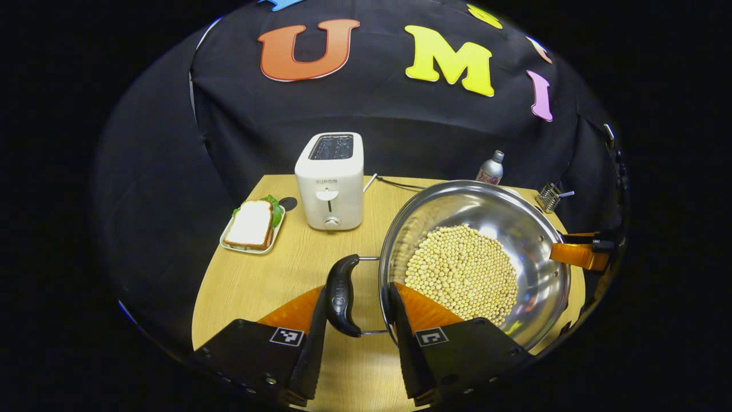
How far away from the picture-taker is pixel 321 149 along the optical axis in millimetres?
258

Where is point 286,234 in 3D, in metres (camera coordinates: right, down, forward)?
(-0.140, 0.052, 0.299)

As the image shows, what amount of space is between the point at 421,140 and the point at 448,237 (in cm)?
43.1

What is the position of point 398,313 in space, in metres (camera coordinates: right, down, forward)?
(0.020, 0.072, 0.093)

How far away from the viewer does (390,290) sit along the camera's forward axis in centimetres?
12.3

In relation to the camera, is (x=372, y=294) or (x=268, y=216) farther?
(x=268, y=216)

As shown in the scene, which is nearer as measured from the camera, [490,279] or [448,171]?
[490,279]

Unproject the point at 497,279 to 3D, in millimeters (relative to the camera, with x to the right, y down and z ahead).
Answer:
(166, 101, 171)

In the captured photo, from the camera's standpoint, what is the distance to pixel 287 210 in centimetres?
34.4

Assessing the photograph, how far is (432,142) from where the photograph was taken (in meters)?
0.52

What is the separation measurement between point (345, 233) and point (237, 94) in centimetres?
57.2

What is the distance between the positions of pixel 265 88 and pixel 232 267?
0.53 m

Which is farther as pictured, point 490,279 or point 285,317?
point 490,279

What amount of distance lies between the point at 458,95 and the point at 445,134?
0.525 ft

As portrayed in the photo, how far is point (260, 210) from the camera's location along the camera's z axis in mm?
286

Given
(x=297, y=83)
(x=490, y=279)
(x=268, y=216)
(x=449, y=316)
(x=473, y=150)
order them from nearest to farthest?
1. (x=449, y=316)
2. (x=490, y=279)
3. (x=268, y=216)
4. (x=297, y=83)
5. (x=473, y=150)

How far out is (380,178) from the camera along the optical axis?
0.44 meters

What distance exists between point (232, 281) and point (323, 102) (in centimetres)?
53.5

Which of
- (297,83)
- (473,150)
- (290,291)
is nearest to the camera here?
(290,291)

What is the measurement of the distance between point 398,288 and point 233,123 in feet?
2.10

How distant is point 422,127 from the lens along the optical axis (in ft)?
1.62

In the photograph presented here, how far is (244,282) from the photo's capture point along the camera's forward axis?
219 mm

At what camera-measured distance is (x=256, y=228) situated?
26.0 cm
